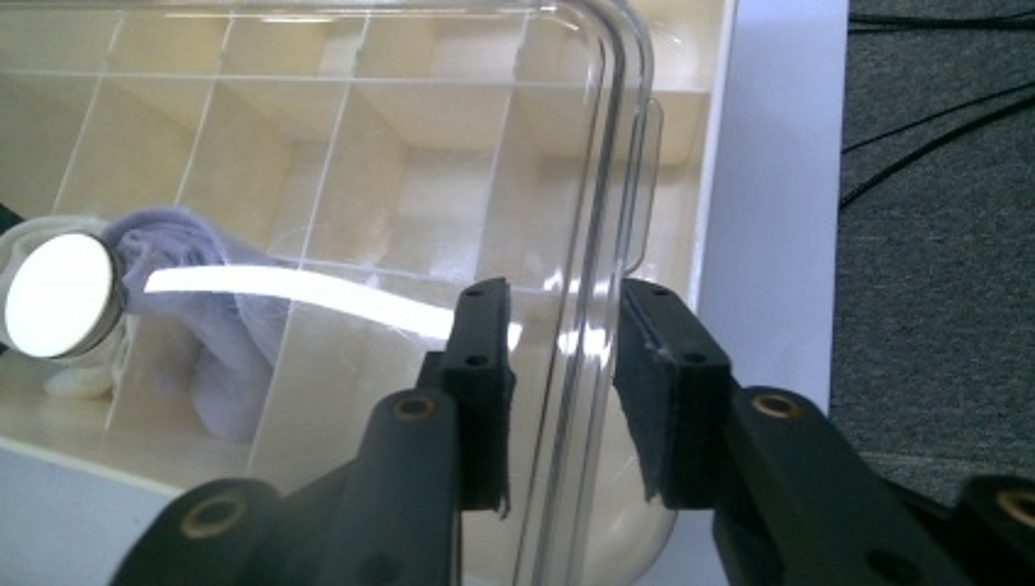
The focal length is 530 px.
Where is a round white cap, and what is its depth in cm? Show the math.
Location: (59, 296)
Edge pixels: (30, 355), (88, 237)
Size in pixels = sqrt((88 - 30)^2 + (355 - 237)^2) = 131 px
Actual size ≈ 3.5 cm
Distance from the camera = focal length * actual size / size in pixels = 530 * 3.5 / 131 = 14.2 cm
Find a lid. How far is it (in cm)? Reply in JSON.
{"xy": [401, 140], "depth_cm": 21.2}
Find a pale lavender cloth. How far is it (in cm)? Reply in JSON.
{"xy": [159, 238], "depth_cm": 15.6}
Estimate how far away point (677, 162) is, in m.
0.189
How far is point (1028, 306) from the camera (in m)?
0.715
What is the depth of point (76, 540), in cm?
22.2
